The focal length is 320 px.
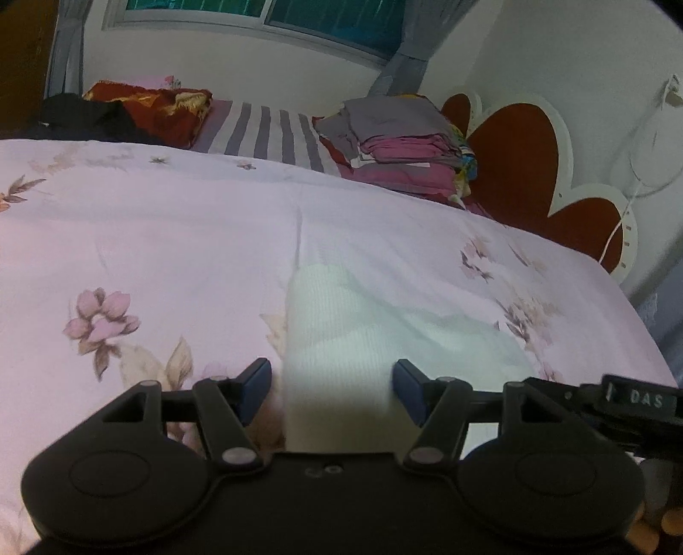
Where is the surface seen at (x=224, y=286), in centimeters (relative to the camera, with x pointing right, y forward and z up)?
(-7.5, 21.0, 0.1)

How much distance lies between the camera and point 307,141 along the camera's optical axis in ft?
3.995

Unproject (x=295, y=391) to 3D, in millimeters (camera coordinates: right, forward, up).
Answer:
(-18, 141, -48)

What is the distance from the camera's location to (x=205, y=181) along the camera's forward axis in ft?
0.950

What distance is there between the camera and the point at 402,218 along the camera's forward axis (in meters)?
0.372

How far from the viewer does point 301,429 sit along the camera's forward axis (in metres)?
0.135

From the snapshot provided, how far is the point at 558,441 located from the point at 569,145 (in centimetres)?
128.6

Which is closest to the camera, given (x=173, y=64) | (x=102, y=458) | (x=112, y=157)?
(x=102, y=458)

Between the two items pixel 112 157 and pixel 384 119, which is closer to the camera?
pixel 112 157

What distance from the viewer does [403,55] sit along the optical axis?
133.1cm

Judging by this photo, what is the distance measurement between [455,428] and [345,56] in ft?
6.015

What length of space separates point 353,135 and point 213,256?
1210 mm

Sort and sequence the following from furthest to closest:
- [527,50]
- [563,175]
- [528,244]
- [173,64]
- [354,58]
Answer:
1. [354,58]
2. [173,64]
3. [527,50]
4. [563,175]
5. [528,244]

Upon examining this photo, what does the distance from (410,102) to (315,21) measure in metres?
0.695

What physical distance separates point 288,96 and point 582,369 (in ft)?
5.657

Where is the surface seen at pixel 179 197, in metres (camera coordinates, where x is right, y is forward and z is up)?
(-0.141, 0.258, 0.083)

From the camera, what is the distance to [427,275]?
1.015 ft

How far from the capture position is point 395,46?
4.532 ft

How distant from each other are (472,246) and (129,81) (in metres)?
1.806

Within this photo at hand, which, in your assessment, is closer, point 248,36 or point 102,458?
point 102,458

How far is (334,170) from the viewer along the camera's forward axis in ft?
3.537

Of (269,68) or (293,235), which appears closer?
(293,235)

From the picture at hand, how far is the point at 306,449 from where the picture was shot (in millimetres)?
131
